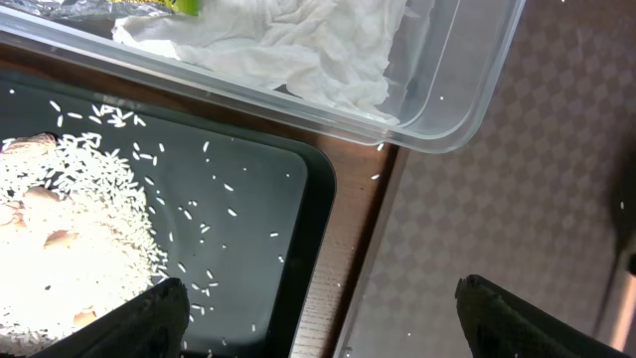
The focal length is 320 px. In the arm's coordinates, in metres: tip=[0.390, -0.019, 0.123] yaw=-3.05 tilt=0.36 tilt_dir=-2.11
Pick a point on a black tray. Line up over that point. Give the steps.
Black tray: at (276, 172)
Going straight down, the gripper lands at: (277, 198)
Gap right in the image: about 0.000 m
Gap up in the image: about 0.018 m
Image right, in the arm's axes = (cos(yaw), sin(yaw)) = (cos(-3.05), sin(-3.05)) = (-0.996, -0.091)
Image up, in the arm's axes = (-sin(yaw), cos(yaw)) = (0.091, -0.996)
Move = gap right * image right + gap up * image up = 0.000 * (-0.996, -0.091) + 0.018 * (0.091, -0.996) = (0.002, -0.018) m
Goal = tip + move = (0.390, -0.019) + (0.002, -0.018) = (0.392, -0.037) m
Distance to move = sqrt(0.002^2 + (-0.018)^2) = 0.018 m
Lined up before moving (within 0.02 m)? 0.018 < 0.02, so yes
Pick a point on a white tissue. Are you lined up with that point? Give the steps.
White tissue: at (310, 45)
Going straight down, the gripper lands at: (277, 198)
Gap right in the image: about 0.019 m
Gap up in the image: about 0.097 m
Image right, in the arm's axes = (cos(yaw), sin(yaw)) = (cos(-3.05), sin(-3.05)) = (-0.996, -0.091)
Image up, in the arm's axes = (-sin(yaw), cos(yaw)) = (0.091, -0.996)
Move = gap right * image right + gap up * image up = 0.019 * (-0.996, -0.091) + 0.097 * (0.091, -0.996) = (-0.010, -0.098) m
Goal = tip + move = (0.390, -0.019) + (-0.010, -0.098) = (0.380, -0.117) m
Distance to move = sqrt((-0.010)^2 + (-0.098)^2) = 0.099 m
Lined up (within 0.02 m)? 0.099 >= 0.02, so no
